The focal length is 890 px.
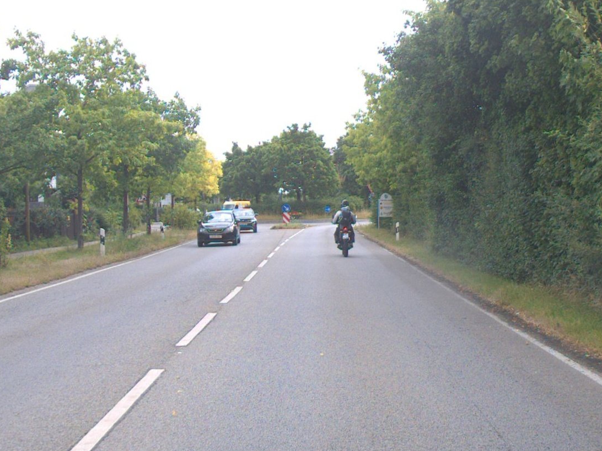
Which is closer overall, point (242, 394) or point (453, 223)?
point (242, 394)

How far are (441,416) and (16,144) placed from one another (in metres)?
18.5

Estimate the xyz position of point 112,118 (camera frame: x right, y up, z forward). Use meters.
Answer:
(-6.58, 3.59, 31.39)

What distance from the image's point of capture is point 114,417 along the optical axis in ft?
21.4

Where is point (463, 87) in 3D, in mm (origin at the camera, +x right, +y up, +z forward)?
(3695, 2994, 20060)

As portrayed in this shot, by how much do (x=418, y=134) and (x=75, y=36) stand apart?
14747 mm

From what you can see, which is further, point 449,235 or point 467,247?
point 449,235

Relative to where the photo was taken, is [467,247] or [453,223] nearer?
[467,247]

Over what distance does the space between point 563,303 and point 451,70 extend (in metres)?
6.51

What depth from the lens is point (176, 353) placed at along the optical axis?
938 cm

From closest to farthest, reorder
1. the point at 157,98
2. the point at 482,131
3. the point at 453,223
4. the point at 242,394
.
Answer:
the point at 242,394 → the point at 482,131 → the point at 453,223 → the point at 157,98

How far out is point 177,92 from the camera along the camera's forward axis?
41960 mm

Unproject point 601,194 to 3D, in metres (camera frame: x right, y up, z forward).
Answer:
(4.15, 0.41, 12.12)

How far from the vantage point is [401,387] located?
766 cm

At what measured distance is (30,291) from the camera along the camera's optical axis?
1802 cm

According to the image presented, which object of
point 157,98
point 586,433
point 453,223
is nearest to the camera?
point 586,433

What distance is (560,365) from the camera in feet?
29.1

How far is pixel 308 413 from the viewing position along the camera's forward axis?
670cm

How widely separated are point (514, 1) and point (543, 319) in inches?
200

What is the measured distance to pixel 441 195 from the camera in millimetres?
25570

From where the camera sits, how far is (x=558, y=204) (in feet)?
41.0

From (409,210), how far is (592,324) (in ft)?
113

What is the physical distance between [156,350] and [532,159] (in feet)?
29.0
